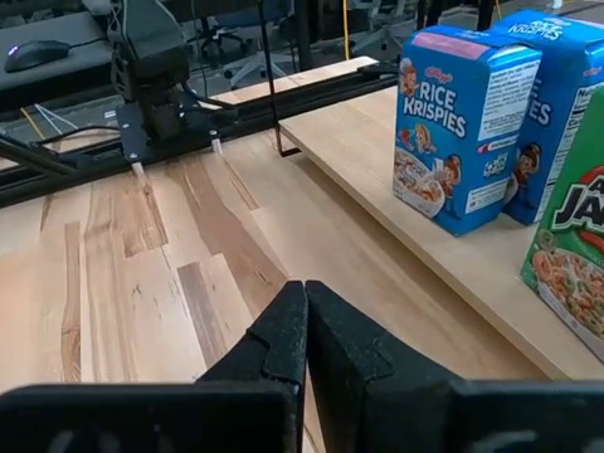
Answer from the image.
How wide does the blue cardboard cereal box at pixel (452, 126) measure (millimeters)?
About 79mm.
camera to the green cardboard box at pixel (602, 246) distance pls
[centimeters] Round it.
19cm or so.
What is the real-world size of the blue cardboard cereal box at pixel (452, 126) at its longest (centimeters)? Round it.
Best guess, 13cm.
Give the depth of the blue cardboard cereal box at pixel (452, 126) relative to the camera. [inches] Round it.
About 10in from the camera.
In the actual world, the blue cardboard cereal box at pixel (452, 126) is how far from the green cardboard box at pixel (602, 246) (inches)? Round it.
Looks like 4in.
